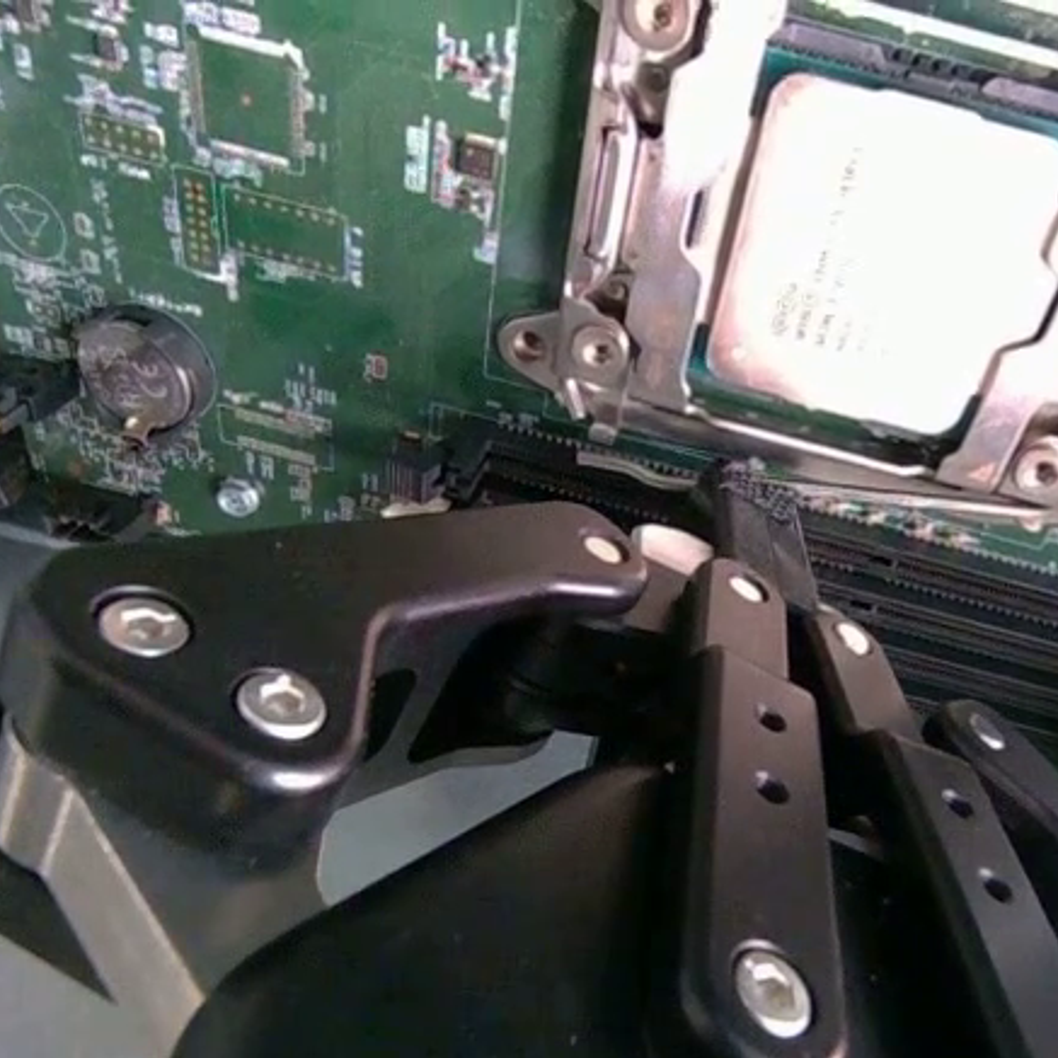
Query: Is the width of the cpu above 2cm? (yes/no)
Result: Yes
Query: What distance is the cover from the camera at? Roughly is fine.
Result: 13cm
Query: depth of the cpu
Roughly is fine.
Result: 13cm
